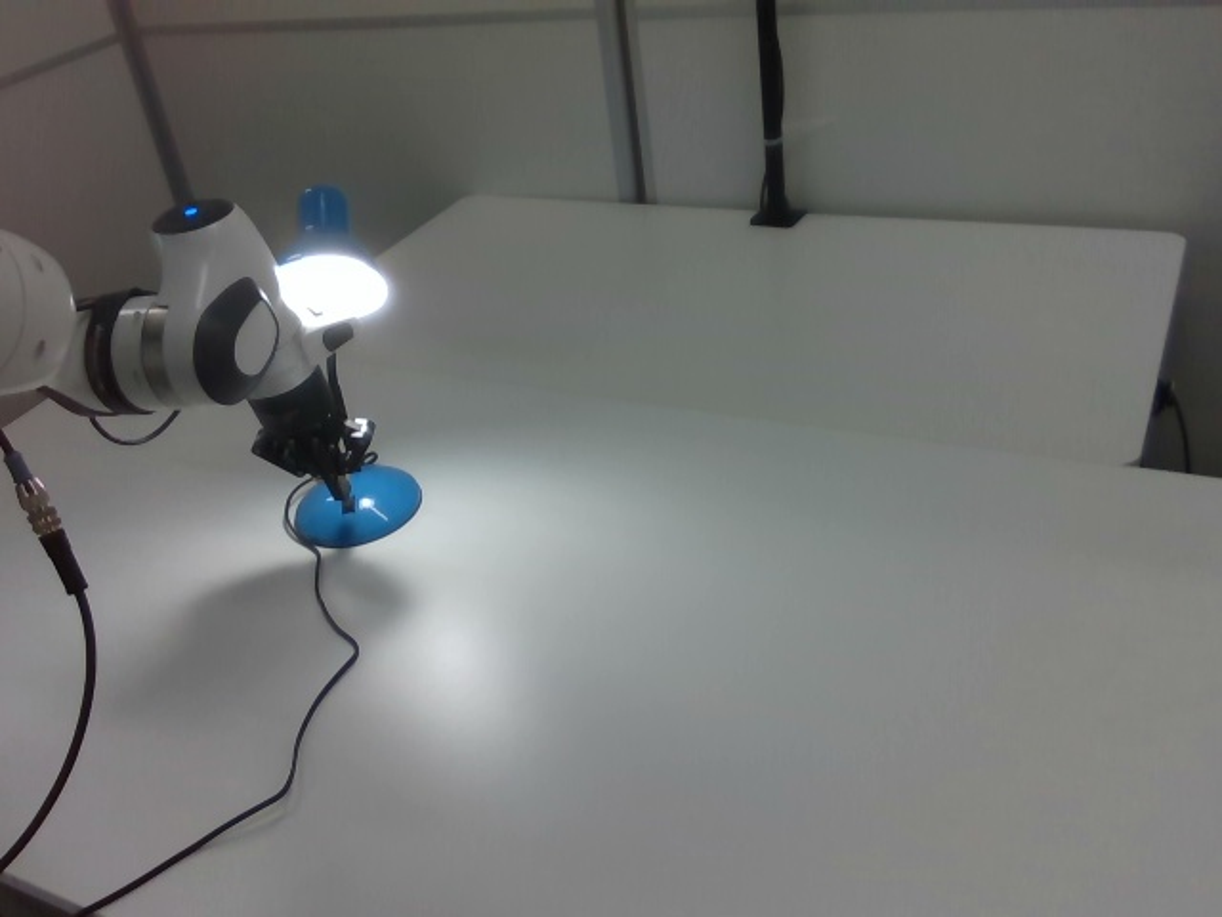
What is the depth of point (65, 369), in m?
0.931
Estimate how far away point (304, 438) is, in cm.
115.7
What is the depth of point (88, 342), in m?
0.942
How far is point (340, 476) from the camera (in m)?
1.202
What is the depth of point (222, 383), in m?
0.943
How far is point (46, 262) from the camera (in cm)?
74.1
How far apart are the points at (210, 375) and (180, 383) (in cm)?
2.6
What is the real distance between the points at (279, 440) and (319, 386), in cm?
8.8
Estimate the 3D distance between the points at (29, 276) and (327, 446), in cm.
46.3
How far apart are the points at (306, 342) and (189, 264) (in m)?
0.145
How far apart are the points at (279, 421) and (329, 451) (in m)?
0.077
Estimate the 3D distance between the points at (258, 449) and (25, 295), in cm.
47.0
